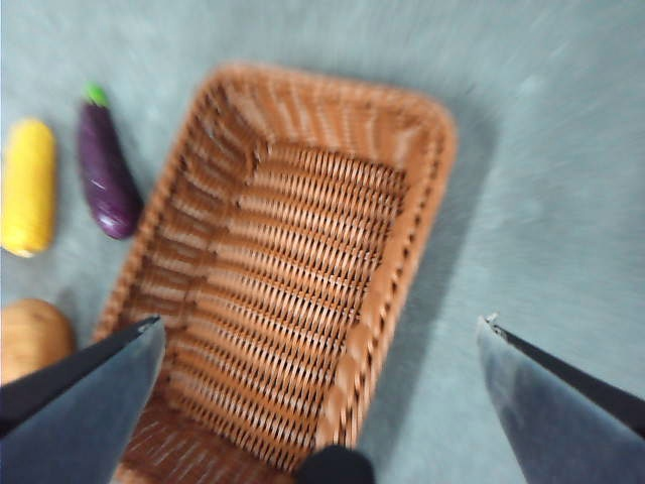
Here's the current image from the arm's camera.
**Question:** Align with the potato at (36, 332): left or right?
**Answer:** left

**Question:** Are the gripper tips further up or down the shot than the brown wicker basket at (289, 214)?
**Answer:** down

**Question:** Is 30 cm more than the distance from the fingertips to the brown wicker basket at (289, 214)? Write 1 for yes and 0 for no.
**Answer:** 1

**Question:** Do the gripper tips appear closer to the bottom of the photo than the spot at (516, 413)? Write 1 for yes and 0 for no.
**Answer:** 0

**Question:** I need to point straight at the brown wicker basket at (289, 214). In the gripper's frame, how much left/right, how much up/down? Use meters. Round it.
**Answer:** left: 0.03, then down: 0.03

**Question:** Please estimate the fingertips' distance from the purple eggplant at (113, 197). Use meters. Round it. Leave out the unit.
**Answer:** 0.29

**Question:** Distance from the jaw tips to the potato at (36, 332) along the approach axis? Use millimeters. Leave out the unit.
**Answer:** 180

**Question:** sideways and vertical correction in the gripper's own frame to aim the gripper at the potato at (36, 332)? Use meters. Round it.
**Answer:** left: 0.22, then down: 0.12

